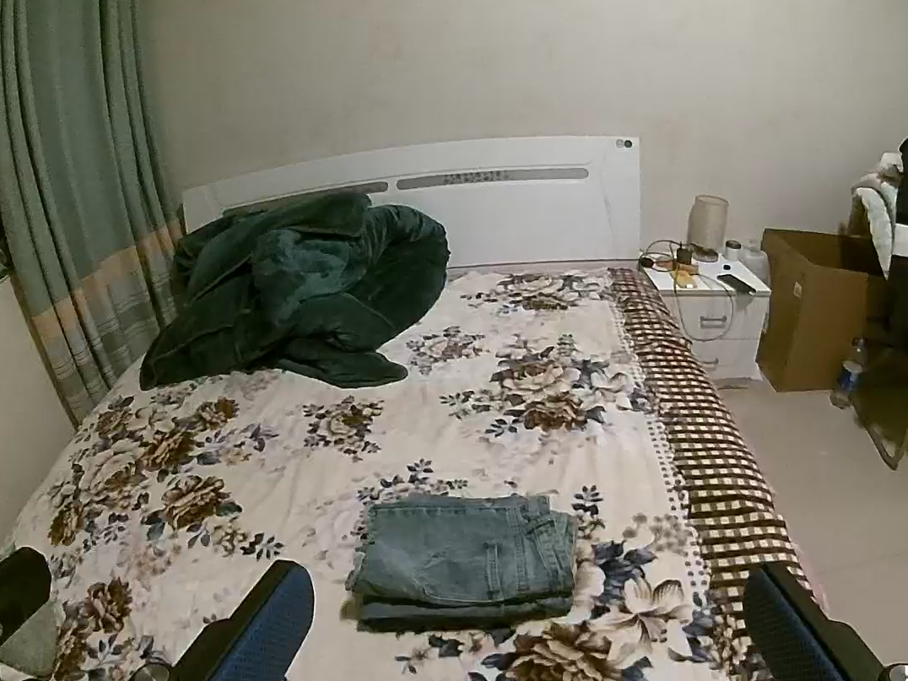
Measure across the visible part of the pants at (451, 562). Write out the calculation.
True span ≈ 33.4 cm
Edge pixels: (355, 562), (575, 562)
Apparent span = 575 - 355 = 220 px
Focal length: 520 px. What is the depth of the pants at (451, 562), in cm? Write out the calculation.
Depth = focal length × true span / apparent span = 520 × 33.4 / 220 = 78.9 cm
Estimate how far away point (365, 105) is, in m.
1.657
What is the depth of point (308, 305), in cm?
133.0
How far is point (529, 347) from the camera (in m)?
1.424
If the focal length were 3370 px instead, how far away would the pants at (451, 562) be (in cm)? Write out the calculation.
Depth = focal length × true span / apparent span = 3370 × 33.4 / 220 = 511.6 cm
